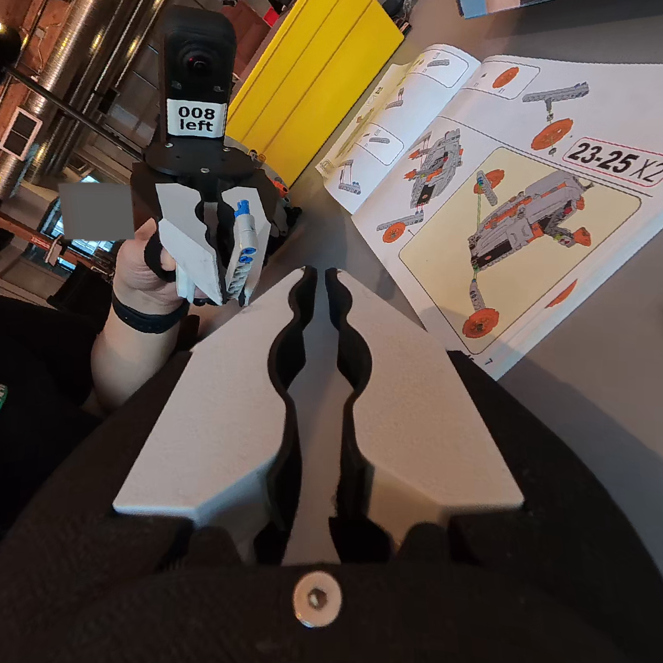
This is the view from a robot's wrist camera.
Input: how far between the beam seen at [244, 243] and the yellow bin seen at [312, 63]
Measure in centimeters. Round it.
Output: 35 cm
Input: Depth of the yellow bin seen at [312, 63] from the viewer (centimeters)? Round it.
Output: 42 cm
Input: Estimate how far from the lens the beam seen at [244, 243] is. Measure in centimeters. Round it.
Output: 17 cm
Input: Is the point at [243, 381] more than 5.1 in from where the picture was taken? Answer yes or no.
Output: no
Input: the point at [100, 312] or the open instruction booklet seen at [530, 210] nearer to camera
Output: the open instruction booklet seen at [530, 210]
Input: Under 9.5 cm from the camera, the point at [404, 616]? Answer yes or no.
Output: yes
